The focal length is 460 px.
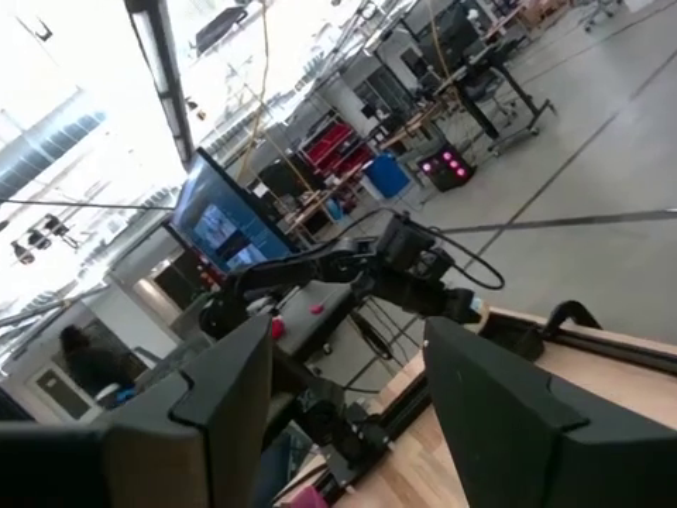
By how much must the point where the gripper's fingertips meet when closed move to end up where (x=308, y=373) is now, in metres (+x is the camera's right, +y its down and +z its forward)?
(-0.060, 0.201, 0.734)

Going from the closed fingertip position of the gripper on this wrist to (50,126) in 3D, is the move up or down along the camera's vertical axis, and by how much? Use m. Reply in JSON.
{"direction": "up", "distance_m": 0.972}

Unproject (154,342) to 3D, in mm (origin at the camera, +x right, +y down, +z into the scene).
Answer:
(-1919, 916, 4636)

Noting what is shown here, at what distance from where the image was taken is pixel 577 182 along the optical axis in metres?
3.60

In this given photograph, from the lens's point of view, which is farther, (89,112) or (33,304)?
(33,304)

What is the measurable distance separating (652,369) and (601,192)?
301.7cm

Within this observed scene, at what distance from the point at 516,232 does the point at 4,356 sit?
188.36 inches

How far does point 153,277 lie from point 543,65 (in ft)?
17.93

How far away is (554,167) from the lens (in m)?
4.09

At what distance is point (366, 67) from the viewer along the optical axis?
5500mm

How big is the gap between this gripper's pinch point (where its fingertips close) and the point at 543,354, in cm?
76.1

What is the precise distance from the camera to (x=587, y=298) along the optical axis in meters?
2.48

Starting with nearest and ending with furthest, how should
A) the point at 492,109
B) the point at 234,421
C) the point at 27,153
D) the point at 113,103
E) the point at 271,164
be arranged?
1. the point at 234,421
2. the point at 27,153
3. the point at 113,103
4. the point at 271,164
5. the point at 492,109

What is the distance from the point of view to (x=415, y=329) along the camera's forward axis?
324.7 centimetres

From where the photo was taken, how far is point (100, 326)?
14.762 feet

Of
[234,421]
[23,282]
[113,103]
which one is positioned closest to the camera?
[234,421]

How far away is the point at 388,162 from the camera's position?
592.5 cm

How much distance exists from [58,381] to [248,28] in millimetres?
4182

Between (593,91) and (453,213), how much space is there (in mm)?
1956

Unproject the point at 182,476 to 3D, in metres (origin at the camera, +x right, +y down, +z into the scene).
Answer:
(-0.018, 0.026, 0.052)

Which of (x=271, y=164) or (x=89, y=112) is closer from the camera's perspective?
(x=89, y=112)

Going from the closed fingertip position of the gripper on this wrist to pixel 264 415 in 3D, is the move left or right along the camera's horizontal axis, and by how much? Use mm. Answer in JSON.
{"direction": "left", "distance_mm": 18}

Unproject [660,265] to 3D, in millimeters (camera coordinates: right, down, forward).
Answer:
(1560, 58, 2324)

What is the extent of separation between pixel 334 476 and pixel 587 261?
2406mm

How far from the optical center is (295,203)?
5.44 metres

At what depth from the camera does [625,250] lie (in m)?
2.60
